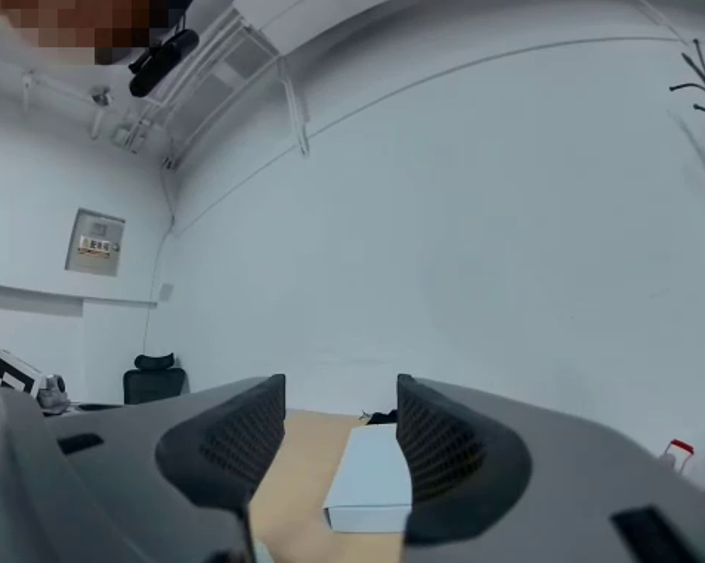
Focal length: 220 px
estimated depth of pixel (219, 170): 1.47 m
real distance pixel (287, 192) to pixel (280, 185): 0.09 m
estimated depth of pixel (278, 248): 1.08 m
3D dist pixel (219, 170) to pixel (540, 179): 1.98 m
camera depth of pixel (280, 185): 1.12 m
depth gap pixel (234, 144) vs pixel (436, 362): 0.71 m
